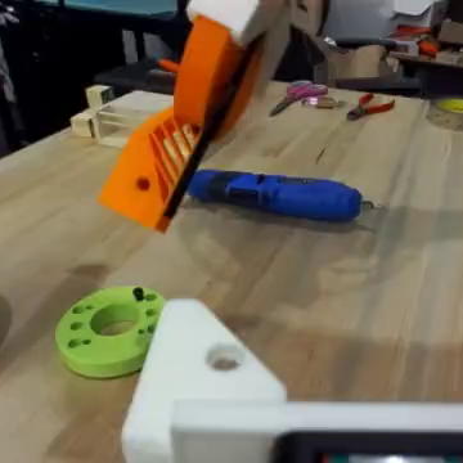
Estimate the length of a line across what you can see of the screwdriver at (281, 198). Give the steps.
Real size ≈ 4.2 cm
Opposite edges: (279, 214), (284, 177)
Size in pixels = √((284 − 279)² + (214 − 177)²) = 37 px
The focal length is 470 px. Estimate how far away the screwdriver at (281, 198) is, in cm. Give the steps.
Distance from the camera = focal length × real size / size in pixels = 470 × 4.2 / 37 = 53.4 cm
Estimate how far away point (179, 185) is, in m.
0.261
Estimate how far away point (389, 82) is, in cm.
128.3
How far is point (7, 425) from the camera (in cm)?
31.5
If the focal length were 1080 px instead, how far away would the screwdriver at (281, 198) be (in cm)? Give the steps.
Distance from the camera = focal length × real size / size in pixels = 1080 × 4.2 / 37 = 122.6 cm
